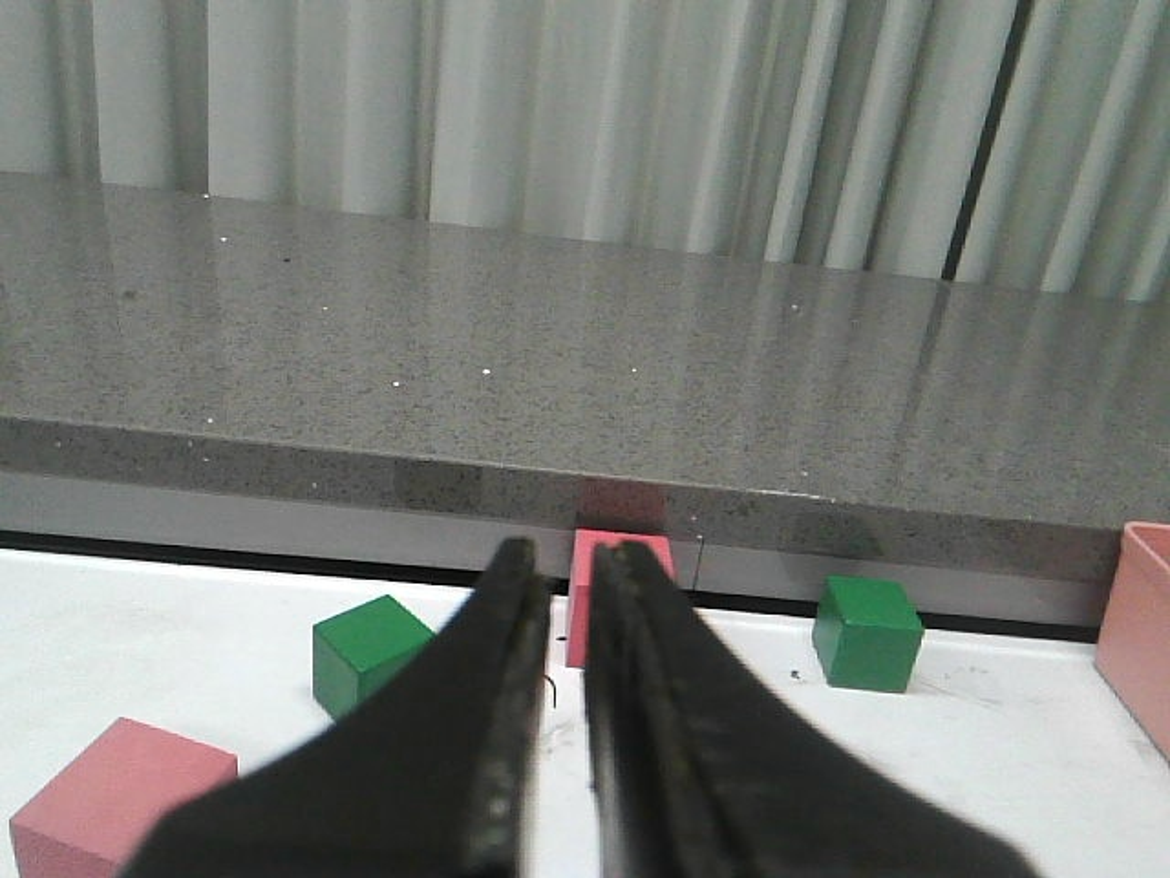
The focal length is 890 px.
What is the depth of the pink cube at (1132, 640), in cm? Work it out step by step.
Real span: about 11.5 cm
Opposite edges: (1132, 524), (1132, 712)
Apparent span = 712 - 524 = 188 px
Distance = focal length * real span / apparent span = 890 * 11.5 / 188 = 54.4 cm
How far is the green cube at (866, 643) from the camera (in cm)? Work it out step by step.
Real span: about 6.7 cm
Opposite edges: (861, 689), (874, 580)
Apparent span = sqrt((874 - 861)^2 + (689 - 580)^2) = 110 px
Distance = focal length * real span / apparent span = 890 * 6.7 / 110 = 54.2 cm
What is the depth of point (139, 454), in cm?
56.8
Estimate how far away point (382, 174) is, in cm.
113.6
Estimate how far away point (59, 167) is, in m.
1.15
